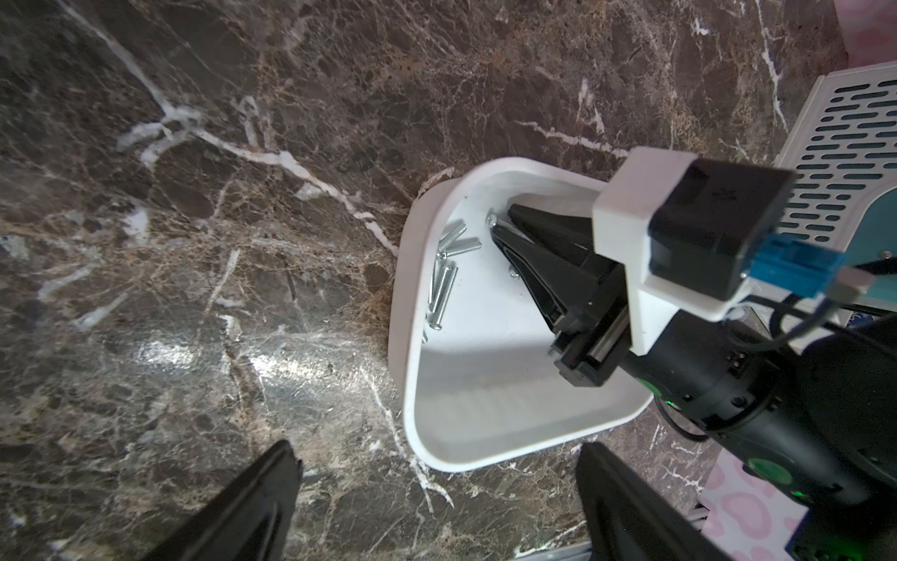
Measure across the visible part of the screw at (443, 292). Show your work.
Actual size ~ 4.4 cm
Edges: (433, 328), (451, 265)
Size in the image = sqrt((451 - 433)**2 + (328 - 265)**2) = 66 px
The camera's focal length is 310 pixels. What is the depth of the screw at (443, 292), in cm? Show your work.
Distance from the camera = focal length * actual size / size in the image = 310 * 4.4 / 66 = 20.7 cm
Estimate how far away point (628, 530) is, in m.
0.07
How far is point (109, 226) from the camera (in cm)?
13.7
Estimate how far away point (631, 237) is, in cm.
10.9
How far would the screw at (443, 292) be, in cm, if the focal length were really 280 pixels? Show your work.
Distance from the camera = focal length * actual size / size in the image = 280 * 4.4 / 66 = 18.7 cm
